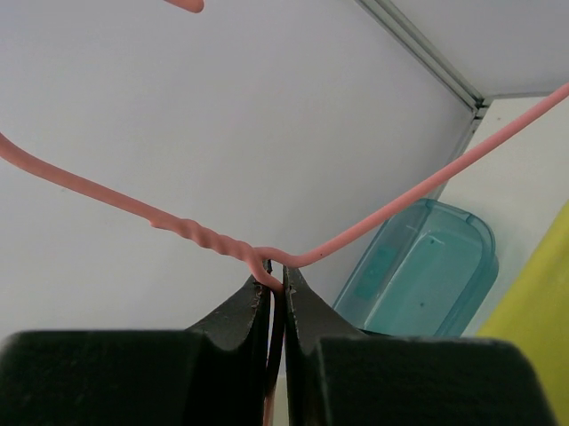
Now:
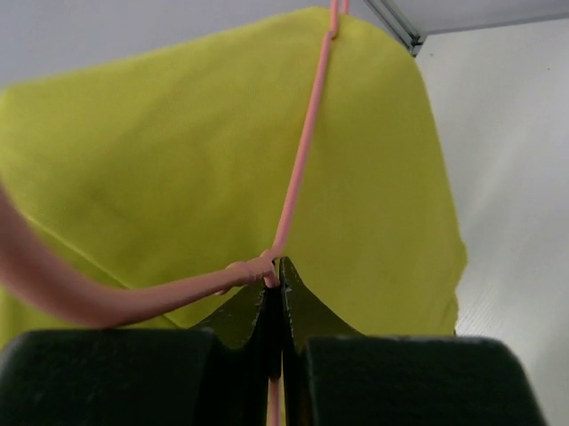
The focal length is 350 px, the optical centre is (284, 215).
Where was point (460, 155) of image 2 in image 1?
[540, 220]
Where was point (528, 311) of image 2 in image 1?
out of view
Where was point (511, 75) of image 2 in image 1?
out of view
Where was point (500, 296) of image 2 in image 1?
out of view
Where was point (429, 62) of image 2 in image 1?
[496, 125]
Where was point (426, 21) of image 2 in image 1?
[491, 85]
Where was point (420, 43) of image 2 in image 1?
[486, 105]
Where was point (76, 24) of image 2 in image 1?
[185, 113]
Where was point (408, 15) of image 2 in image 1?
[472, 81]
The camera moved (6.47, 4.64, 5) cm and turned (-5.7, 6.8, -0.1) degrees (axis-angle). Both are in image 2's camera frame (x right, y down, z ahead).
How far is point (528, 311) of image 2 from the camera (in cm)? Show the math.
Same point in image 1: out of view, so can't triangulate
Estimated depth ≈ 41.0 cm
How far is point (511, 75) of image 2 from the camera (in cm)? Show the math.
Same point in image 1: out of view, so can't triangulate
Estimated depth ≈ 54.3 cm
